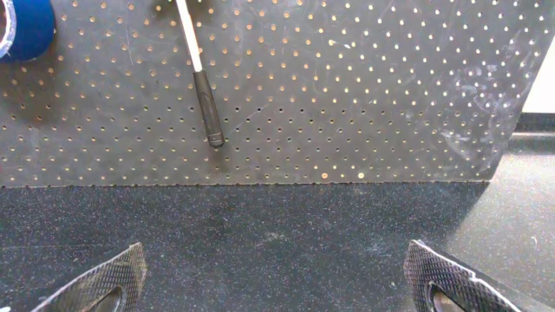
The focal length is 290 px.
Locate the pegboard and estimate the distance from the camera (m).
(391, 95), 0.35 m
